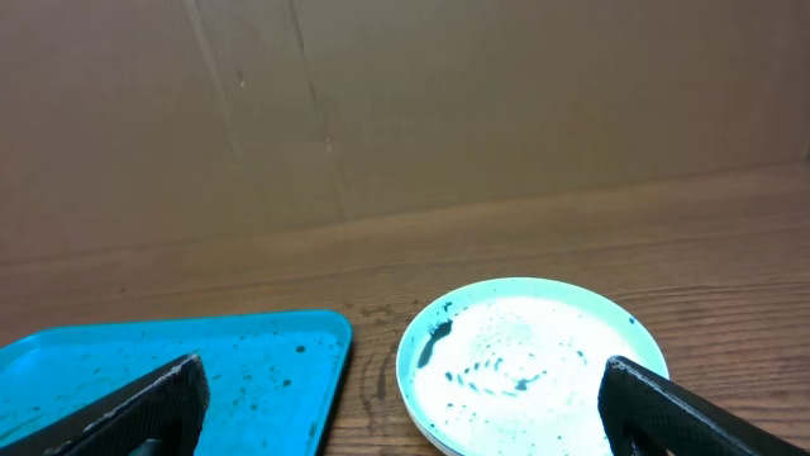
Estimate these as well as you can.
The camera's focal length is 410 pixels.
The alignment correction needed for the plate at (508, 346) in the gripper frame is 84 millimetres right and 153 millimetres down.
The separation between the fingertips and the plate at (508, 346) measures 257 millimetres.
